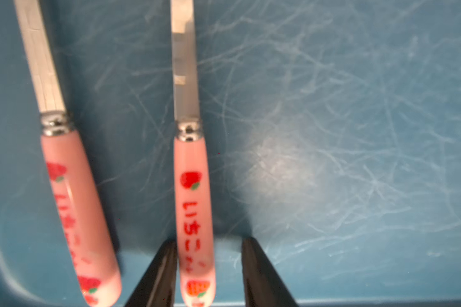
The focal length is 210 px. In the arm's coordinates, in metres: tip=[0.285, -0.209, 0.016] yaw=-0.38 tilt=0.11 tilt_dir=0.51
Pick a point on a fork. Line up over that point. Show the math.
Fork: pixel (69, 172)
Where the gripper would land: (212, 243)
Offset right in the picture ~ -0.049 m
Offset up in the picture ~ 0.042 m
Picture right, in the arm's axes = (cos(yaw), sin(yaw)) = (cos(-0.38), sin(-0.38)) = (0.929, -0.371)
Picture up, in the arm's axes = (-sin(yaw), cos(yaw)) = (0.371, 0.929)
Move = offset right * picture right + offset up * picture up = -0.049 * (0.929, -0.371) + 0.042 * (0.371, 0.929) = (-0.030, 0.057) m
Goal = tip + move = (0.285, -0.209) + (-0.030, 0.057) = (0.255, -0.152) m
Distance to move = sqrt((-0.030)**2 + 0.057**2) = 0.064 m
Already lined up (within 0.02 m)? 0.064 >= 0.02, so no
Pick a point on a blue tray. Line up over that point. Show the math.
Blue tray: pixel (355, 49)
Where the gripper would land: (212, 243)
Offset right in the picture ~ 0.047 m
Offset up in the picture ~ 0.078 m
Picture right, in the arm's axes = (cos(yaw), sin(yaw)) = (cos(-0.38), sin(-0.38)) = (0.929, -0.371)
Picture up, in the arm's axes = (-sin(yaw), cos(yaw)) = (0.371, 0.929)
Move = offset right * picture right + offset up * picture up = 0.047 * (0.929, -0.371) + 0.078 * (0.371, 0.929) = (0.073, 0.055) m
Goal = tip + move = (0.285, -0.209) + (0.073, 0.055) = (0.358, -0.154) m
Distance to move = sqrt(0.073**2 + 0.055**2) = 0.091 m
Already lined up (within 0.02 m)? 0.091 >= 0.02, so no
